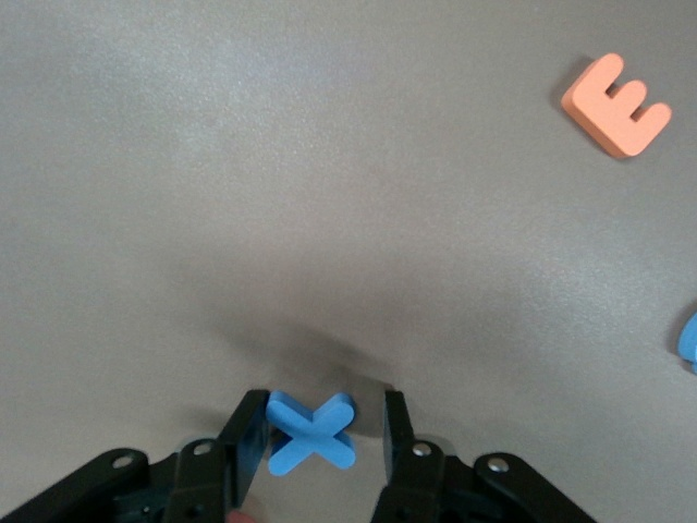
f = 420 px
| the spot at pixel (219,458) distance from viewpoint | 11.1 centimeters |
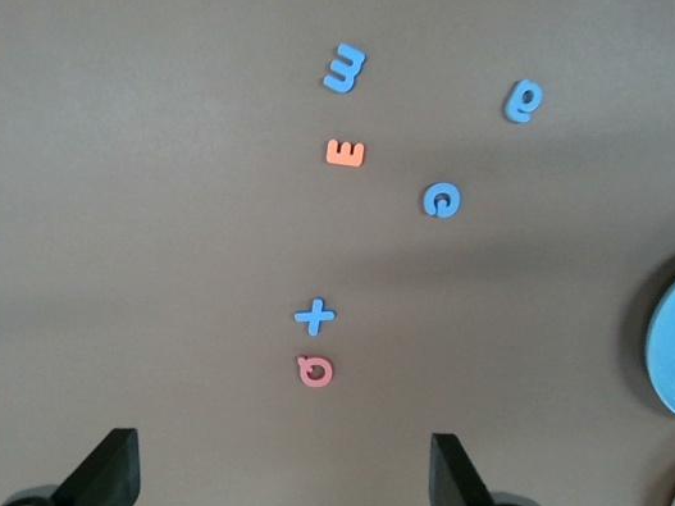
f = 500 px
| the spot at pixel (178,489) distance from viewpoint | 52.8 centimeters |
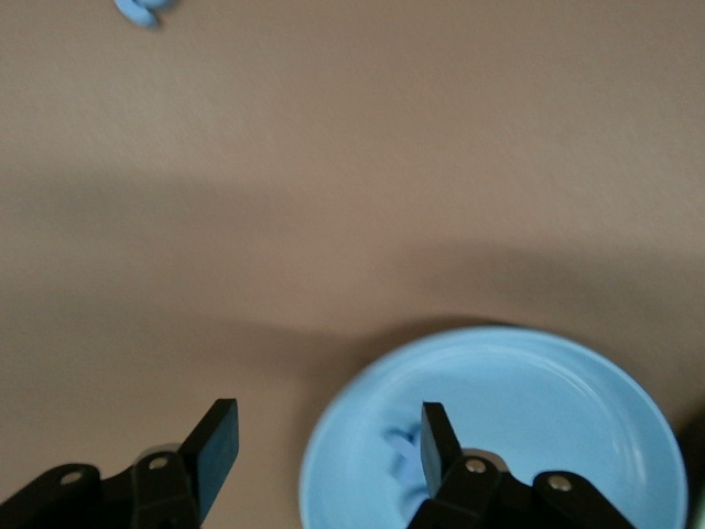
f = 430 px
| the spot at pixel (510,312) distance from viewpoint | 22.9 centimeters |
